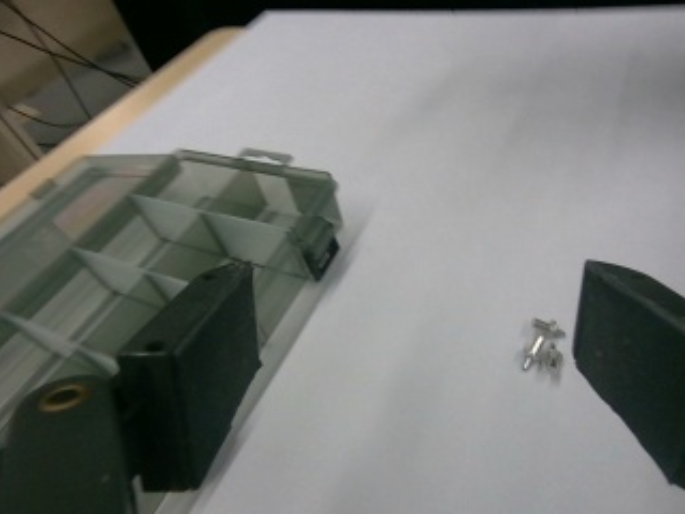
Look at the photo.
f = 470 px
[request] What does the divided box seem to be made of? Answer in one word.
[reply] Plastic
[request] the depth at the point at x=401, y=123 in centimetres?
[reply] About 37.8cm.
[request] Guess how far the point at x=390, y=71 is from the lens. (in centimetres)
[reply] About 44.0cm.
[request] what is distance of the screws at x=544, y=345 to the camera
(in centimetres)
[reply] About 22.2cm.
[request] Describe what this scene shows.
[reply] A robot gripper's two dark fingers reach over a white tabletop. On the left is a clear plastic box with dividers, and a few small silver screws lie in a little pile on the right. Some dark cables are visible in the background at the top left.
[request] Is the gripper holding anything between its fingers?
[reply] No, the gripper is open and isn't holding anything.
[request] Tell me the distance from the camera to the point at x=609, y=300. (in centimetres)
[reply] About 8.3cm.
